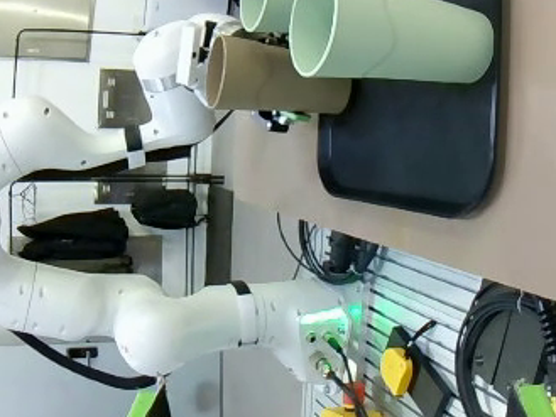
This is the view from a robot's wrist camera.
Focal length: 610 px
Operator: What distance separates the tray located at <441, 112> from pixel <39, 367>?
[1] 1448.7 centimeters
[2] 751.9 centimeters
[3] 390.2 centimeters
Robot: 3
Operator: Now find how far pixel <38, 39> is from pixel <179, 360>.
[1] 357.1 centimeters
[2] 216.9 centimeters
Robot: 1
Operator: Estimate depth: pixel <396, 49>.
[1] 88.3 centimeters
[2] 45.1 centimeters
[3] 11.7 centimeters
[4] 23.0 centimeters
Robot: 2
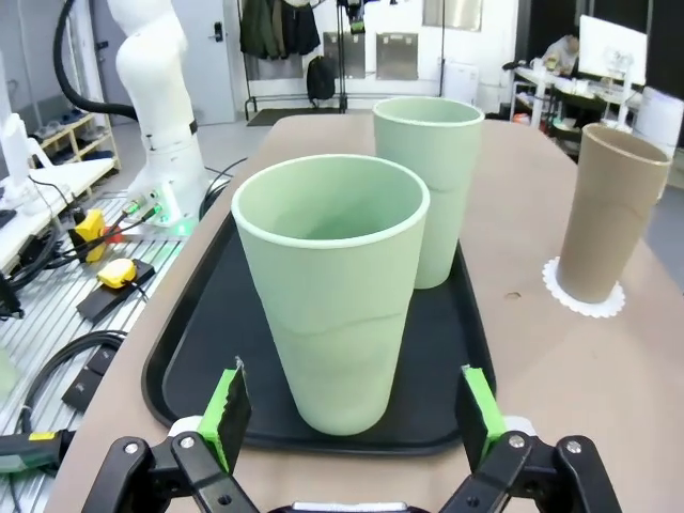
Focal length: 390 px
Operator: What distance separates the brown cup located at <609, 214> from the tray located at <204, 320>?
[1] 36.2 centimeters
[2] 53.2 centimeters
[3] 24.7 centimeters
[4] 16.8 centimeters
Robot: 1
Operator: Now find how far pixel <72, 353> is from pixel <100, 61>.
[1] 470.1 centimeters
[2] 730.3 centimeters
Robot: 1
Operator: Estimate depth: the brown cup located at <609, 214>.
[1] 26.3 centimeters
[2] 17.9 centimeters
[3] 38.7 centimeters
[4] 57.0 centimeters
Robot: 1
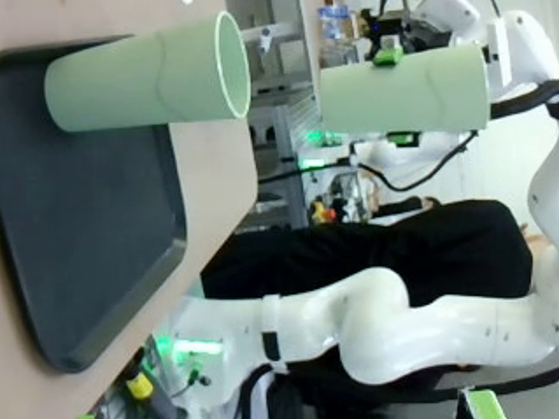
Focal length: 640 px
Operator: What distance separates the cups located at <149, 78> from pixel <151, 193>?
[1] 25.0 centimeters
[2] 45.4 centimeters
[3] 82.6 centimeters
[4] 150.4 centimeters
Robot: 1
Operator: Now find how far pixel <212, 221> is from pixel <13, 205>.
[1] 23.1 centimeters
[2] 46.8 centimeters
Robot: 2
Operator: Estimate depth: the cups located at <149, 78>.
[1] 99.2 centimeters
[2] 47.5 centimeters
Robot: 2
